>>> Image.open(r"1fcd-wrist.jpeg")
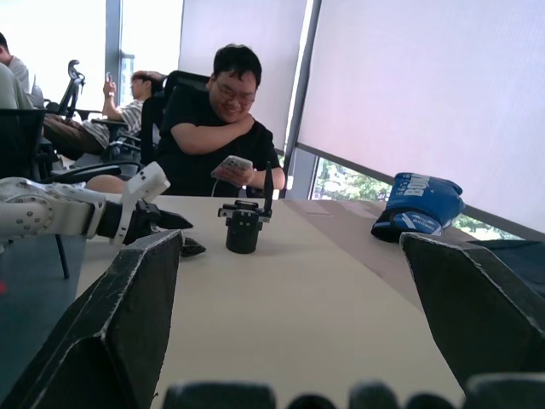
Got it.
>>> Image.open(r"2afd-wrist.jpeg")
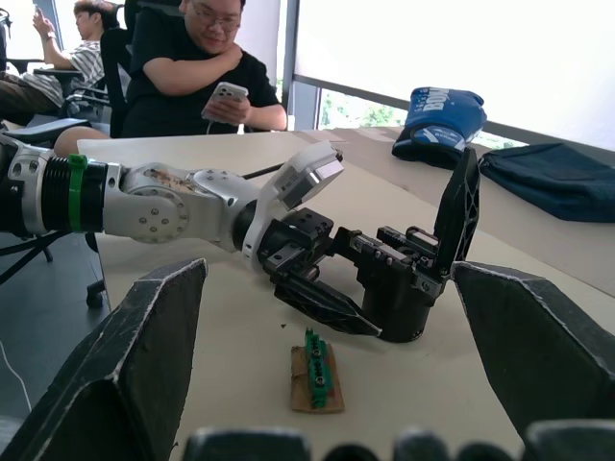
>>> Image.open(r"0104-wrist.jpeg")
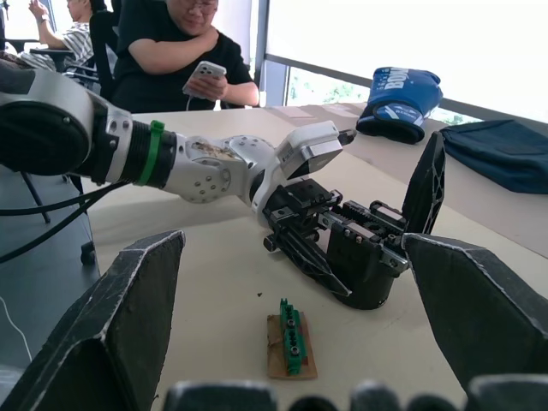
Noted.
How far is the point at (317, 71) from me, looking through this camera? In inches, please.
52.9 in
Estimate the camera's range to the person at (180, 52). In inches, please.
43.5 in
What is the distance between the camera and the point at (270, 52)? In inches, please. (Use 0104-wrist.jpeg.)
63.9 in
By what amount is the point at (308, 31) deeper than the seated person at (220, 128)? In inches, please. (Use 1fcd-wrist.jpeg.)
13.9 in
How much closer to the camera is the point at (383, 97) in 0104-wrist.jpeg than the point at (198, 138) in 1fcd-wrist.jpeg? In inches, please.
17.2 in
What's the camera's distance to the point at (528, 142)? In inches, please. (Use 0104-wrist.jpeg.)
23.2 in
